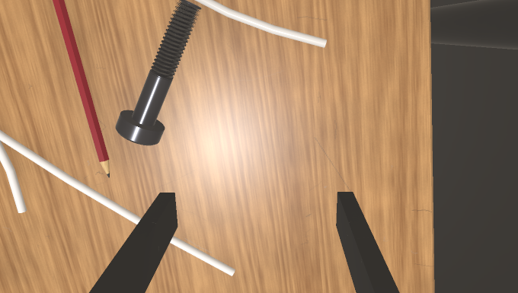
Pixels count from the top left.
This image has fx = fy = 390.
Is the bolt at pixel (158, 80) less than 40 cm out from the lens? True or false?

True

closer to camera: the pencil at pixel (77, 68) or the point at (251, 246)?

The pencil at pixel (77, 68)

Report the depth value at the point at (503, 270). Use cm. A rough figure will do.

About 133 cm

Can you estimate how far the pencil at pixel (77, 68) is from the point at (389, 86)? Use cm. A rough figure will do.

About 21 cm

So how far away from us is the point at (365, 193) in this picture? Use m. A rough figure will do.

About 0.29 m

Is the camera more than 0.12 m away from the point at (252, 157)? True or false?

True

